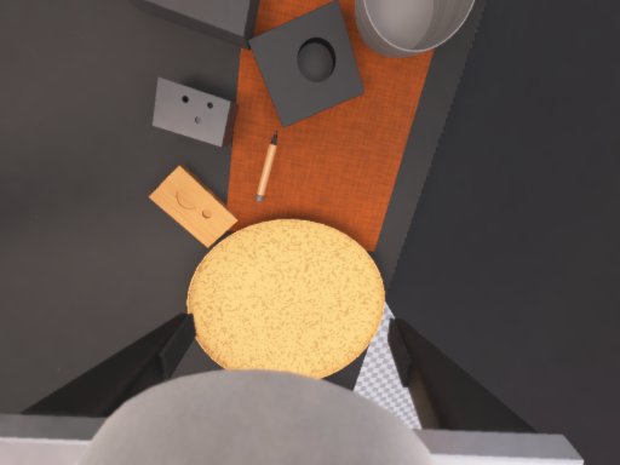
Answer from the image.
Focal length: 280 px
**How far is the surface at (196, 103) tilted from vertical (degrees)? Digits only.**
90

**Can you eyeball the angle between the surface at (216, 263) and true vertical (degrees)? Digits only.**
62

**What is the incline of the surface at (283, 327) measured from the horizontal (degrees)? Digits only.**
0

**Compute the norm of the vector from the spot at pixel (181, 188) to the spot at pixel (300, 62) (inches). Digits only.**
8

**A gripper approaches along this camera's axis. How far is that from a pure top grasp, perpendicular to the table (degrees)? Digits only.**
21

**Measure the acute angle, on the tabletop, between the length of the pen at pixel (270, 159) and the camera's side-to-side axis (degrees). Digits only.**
72

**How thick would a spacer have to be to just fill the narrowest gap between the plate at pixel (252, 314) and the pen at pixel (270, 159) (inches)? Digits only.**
1

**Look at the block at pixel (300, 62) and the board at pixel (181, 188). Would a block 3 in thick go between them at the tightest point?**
Yes

